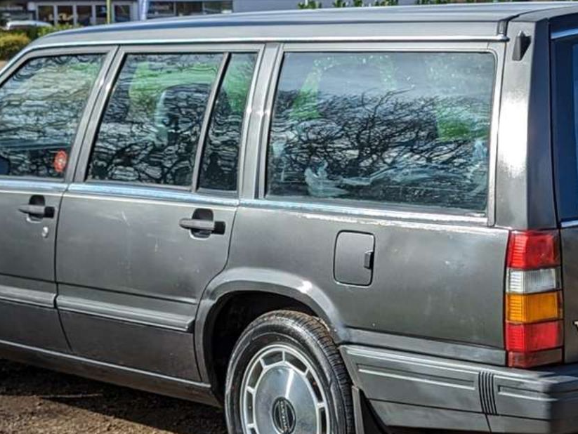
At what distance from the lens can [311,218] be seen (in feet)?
16.6

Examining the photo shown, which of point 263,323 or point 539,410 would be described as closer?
point 539,410

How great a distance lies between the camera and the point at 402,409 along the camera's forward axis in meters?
4.76

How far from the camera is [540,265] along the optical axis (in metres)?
4.42

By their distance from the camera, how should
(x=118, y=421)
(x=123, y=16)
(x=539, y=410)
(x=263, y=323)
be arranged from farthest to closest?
(x=123, y=16) → (x=118, y=421) → (x=263, y=323) → (x=539, y=410)

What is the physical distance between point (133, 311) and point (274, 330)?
817 mm

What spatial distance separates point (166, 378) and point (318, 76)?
135 centimetres

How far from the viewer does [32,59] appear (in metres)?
6.63

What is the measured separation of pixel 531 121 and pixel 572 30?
392 millimetres

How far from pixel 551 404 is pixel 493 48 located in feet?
3.78

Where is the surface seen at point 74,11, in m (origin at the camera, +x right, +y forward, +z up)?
(-11.58, 80.47, 11.08)

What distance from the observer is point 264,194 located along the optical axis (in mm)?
5284

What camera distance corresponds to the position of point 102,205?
5.89 meters

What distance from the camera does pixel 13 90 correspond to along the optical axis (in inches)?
263

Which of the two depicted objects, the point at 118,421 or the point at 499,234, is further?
the point at 118,421

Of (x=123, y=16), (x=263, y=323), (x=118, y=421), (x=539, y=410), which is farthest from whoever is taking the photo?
(x=123, y=16)

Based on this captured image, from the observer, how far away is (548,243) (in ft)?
14.5

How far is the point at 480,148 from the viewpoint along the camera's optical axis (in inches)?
182

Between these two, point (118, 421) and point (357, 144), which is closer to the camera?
point (357, 144)

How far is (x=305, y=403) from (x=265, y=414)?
0.22 m

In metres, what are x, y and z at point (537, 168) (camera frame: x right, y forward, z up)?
(0.76, 4.46, 0.15)

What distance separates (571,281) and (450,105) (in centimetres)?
74

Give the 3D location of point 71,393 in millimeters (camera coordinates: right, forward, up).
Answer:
(-1059, 7204, -861)
